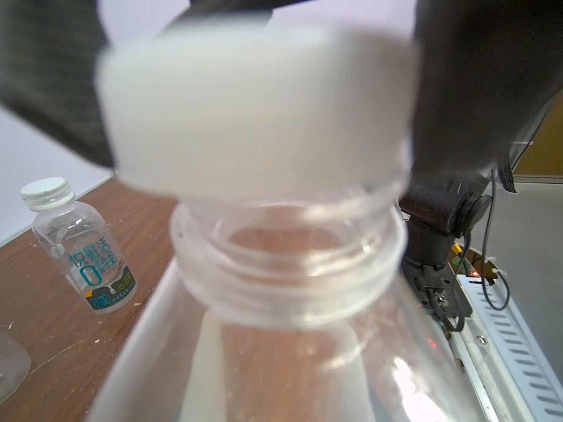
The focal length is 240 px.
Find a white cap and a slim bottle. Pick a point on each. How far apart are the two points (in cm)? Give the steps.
White cap: pixel (46, 194), depth: about 23.2 cm
Slim bottle: pixel (71, 233), depth: about 25.4 cm
Offset across the image: about 3.7 cm
Depth offset = 25.4 - 23.2 = 2.2 cm
Total distance = sqrt(offset across the image^2 + depth offset^2) = sqrt(3.7^2 + 2.2^2) = 4.3 cm
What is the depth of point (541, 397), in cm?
22.6
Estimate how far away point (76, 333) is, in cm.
29.3
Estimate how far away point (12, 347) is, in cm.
26.0
